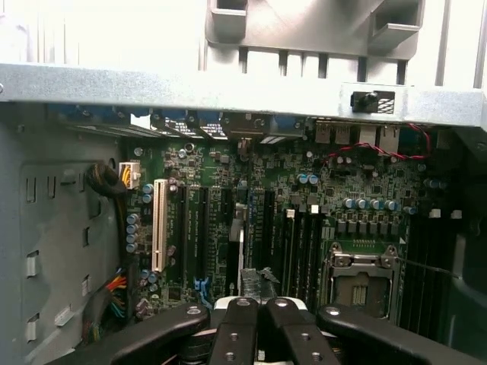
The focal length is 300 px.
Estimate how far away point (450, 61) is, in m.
0.297
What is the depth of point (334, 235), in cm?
29.1
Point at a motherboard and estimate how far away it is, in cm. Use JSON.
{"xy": [315, 214], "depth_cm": 27.5}
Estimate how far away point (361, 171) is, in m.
0.286
